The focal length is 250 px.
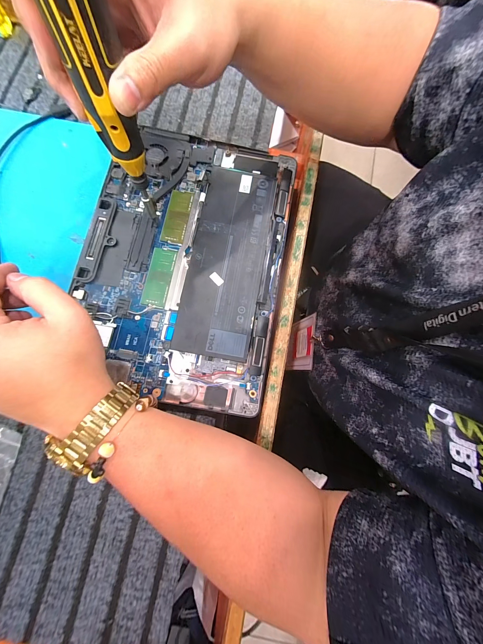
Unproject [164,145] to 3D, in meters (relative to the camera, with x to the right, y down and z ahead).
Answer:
(-0.099, -0.228, 0.322)

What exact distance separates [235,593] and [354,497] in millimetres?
122

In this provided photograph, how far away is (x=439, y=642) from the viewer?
0.473ft

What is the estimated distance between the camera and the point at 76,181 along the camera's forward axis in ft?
1.073

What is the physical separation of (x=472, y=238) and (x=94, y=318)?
1.224 ft

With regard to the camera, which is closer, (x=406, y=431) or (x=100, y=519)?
(x=406, y=431)

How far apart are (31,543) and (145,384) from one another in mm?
188

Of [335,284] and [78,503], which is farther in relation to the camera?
[335,284]

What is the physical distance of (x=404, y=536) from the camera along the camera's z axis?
0.181 m

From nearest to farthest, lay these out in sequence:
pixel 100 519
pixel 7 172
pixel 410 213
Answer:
pixel 100 519, pixel 410 213, pixel 7 172

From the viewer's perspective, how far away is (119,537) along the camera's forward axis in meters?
0.252

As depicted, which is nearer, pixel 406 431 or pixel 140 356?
pixel 406 431

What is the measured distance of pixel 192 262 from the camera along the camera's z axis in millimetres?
290

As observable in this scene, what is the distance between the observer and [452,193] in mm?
245

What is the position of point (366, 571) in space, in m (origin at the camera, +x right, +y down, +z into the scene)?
(0.090, 0.179, 0.179)

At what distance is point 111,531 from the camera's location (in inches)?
9.94

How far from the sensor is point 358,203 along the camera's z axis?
52.9 cm

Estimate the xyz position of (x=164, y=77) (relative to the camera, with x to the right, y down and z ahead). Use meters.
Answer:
(-0.052, -0.163, 0.167)

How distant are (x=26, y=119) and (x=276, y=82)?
34.4 centimetres

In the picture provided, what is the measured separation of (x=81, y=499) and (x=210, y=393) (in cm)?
16.9

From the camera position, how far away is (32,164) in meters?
0.331

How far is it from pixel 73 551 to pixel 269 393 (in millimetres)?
249

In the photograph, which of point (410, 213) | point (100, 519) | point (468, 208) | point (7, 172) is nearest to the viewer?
point (468, 208)
